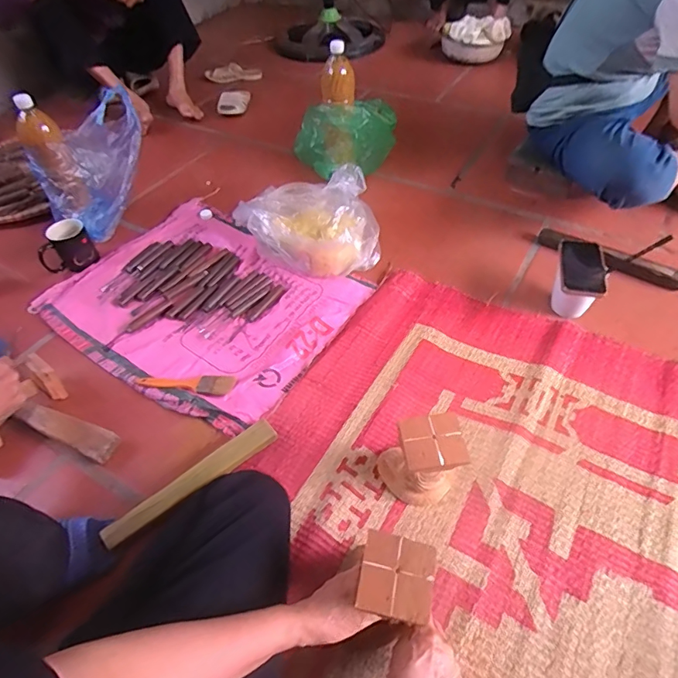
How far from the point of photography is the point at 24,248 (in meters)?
1.018

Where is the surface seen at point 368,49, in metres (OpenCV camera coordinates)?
(0.114, -1.141, 1.811)

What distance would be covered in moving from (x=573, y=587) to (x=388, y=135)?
104.9cm

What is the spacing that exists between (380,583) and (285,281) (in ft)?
2.183

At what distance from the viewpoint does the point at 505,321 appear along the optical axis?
0.916 meters

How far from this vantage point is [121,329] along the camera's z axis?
918mm

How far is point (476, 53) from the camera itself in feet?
5.406

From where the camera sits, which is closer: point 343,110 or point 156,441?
point 156,441

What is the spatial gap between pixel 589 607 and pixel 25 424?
0.873 m

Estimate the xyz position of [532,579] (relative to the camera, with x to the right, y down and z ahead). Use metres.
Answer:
(0.261, 0.324, 0.621)

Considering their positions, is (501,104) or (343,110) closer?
(343,110)

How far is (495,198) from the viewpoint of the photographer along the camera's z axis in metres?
1.180

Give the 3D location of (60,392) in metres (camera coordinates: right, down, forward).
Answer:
(-0.483, 0.092, 0.799)

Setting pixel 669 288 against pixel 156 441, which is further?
pixel 669 288

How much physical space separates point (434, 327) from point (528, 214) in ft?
1.492

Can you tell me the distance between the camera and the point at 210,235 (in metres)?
1.107

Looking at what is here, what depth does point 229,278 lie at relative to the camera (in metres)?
1.011

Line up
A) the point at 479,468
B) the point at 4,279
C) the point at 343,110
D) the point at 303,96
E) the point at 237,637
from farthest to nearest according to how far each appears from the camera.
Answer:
the point at 303,96 > the point at 343,110 > the point at 4,279 > the point at 479,468 > the point at 237,637

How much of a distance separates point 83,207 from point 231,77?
3.213 ft

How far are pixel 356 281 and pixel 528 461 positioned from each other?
1.607 ft

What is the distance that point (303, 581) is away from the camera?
2.071 feet

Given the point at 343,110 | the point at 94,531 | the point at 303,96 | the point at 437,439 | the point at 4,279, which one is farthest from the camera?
the point at 303,96

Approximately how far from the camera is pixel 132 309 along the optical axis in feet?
3.117
